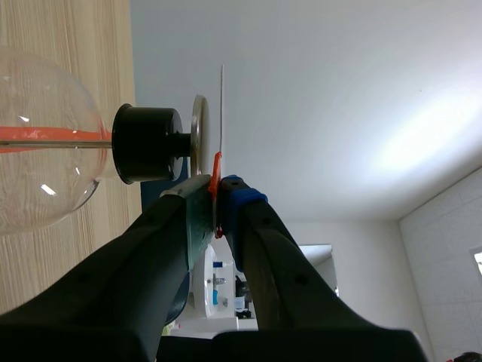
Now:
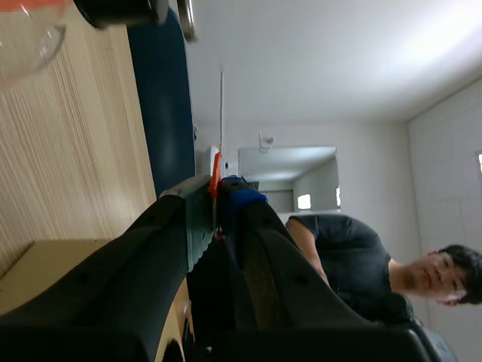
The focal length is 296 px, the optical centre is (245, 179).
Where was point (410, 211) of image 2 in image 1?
[416, 315]
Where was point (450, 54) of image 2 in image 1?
[427, 161]
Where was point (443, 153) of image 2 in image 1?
[439, 252]
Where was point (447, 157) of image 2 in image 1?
[444, 256]
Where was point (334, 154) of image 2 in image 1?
[330, 253]
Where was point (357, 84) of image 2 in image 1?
[346, 185]
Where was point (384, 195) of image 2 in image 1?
[386, 297]
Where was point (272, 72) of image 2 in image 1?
[266, 174]
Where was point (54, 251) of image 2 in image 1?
out of view
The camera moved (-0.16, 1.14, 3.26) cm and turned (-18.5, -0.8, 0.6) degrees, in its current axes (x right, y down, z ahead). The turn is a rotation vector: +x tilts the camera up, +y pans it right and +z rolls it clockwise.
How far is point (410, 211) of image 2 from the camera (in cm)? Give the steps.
Match in image 1: (416, 315)
Lens distortion: small
Without the rotation = (416, 315) rotated by (18.5, 0.8, -0.6) degrees = (407, 210)
Disparity in x = 407 - 410 = -3 px, too small to triangulate
Depth ≈ 268.8 cm
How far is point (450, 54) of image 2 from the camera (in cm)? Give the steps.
Match in image 1: (427, 161)
Lens distortion: small
Without the rotation = (427, 161) rotated by (18.5, 0.8, -0.6) degrees = (447, 57)
Disparity in x = 447 - 450 = -3 px, too small to triangulate
Depth ≈ 167.3 cm
